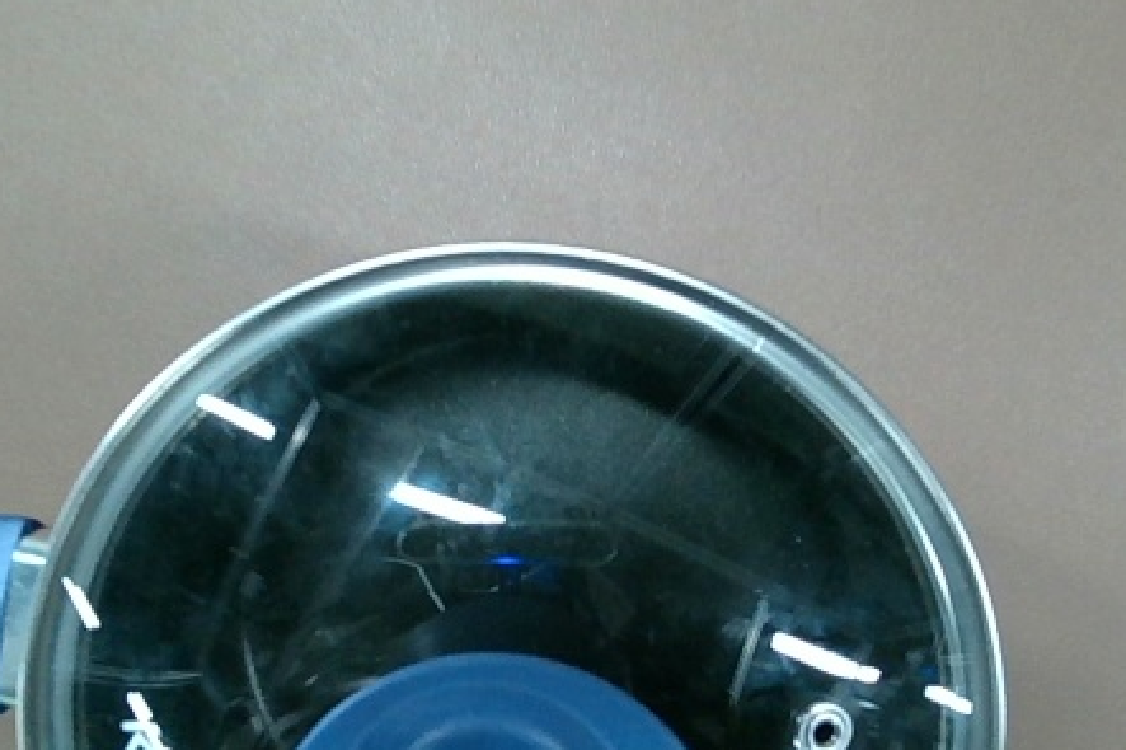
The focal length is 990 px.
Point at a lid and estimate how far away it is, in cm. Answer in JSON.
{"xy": [535, 451], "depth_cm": 17.8}
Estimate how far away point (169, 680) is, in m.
0.178
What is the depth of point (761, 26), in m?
0.237
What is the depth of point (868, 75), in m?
0.238
